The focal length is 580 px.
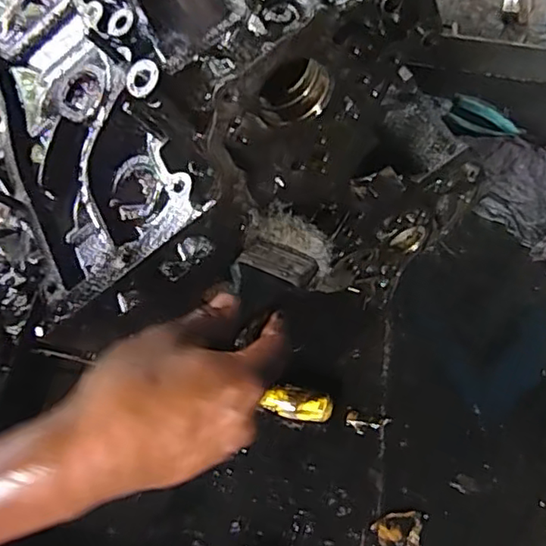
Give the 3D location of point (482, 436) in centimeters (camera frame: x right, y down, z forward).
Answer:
(21.4, 16.7, 56.0)

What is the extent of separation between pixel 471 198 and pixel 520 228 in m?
0.201

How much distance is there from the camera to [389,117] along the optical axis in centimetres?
56.1

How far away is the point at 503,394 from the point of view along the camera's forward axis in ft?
1.908

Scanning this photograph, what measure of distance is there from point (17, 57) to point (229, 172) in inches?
11.02

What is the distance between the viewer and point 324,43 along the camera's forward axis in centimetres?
31.6

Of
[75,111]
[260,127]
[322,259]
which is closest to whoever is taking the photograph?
[260,127]

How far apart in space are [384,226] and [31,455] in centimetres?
34.0

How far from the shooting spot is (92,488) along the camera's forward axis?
0.259 m

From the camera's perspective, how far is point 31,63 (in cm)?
53.6

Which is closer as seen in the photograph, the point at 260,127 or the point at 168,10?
the point at 260,127

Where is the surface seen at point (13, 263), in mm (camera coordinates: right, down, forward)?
(-282, -7, 701)

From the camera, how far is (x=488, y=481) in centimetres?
53.6

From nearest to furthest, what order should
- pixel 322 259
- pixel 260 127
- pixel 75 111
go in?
pixel 260 127, pixel 322 259, pixel 75 111

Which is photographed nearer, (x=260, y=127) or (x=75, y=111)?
(x=260, y=127)

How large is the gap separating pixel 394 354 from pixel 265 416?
0.493 ft

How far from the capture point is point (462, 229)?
68.9 cm

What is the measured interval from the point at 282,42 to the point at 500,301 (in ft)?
1.450

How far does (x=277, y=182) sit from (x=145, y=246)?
0.095 metres

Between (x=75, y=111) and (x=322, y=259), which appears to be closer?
(x=322, y=259)

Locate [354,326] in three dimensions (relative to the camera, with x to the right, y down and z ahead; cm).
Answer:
(8.9, 5.8, 62.2)

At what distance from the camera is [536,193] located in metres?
0.691

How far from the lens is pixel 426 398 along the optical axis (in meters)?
0.583
